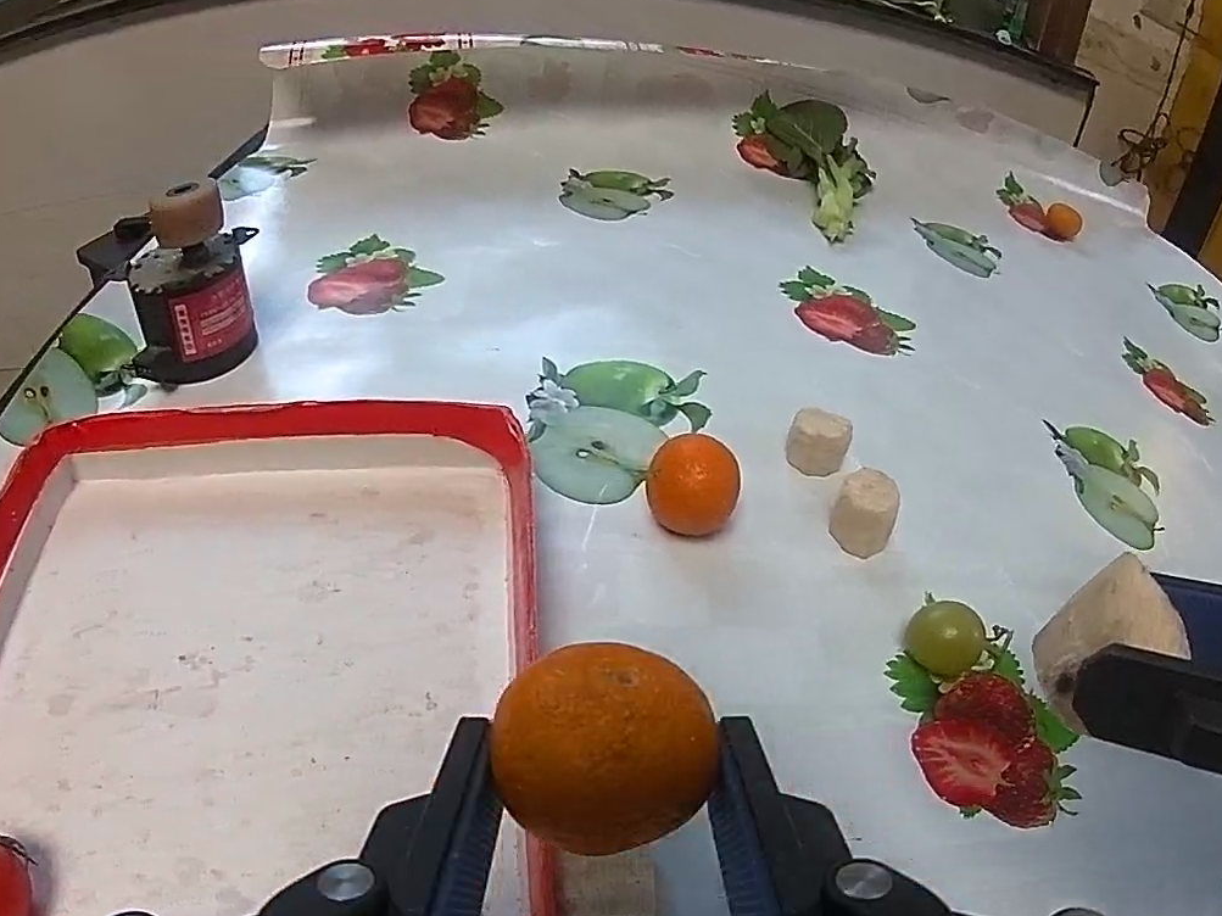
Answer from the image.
[request] Relative to the red fruit seen at (994, 702), is the orange seen at (602, 735) on the left or the right in the image?
[reply] left
[request] Is the orange seen at (602, 735) narrow enough for the jaws at an opening of 2 centimetres?
[reply] no
[request] Which side of the image should the red-rimmed white tray seen at (210, 635) move toward to become horizontally centred?
[reply] right
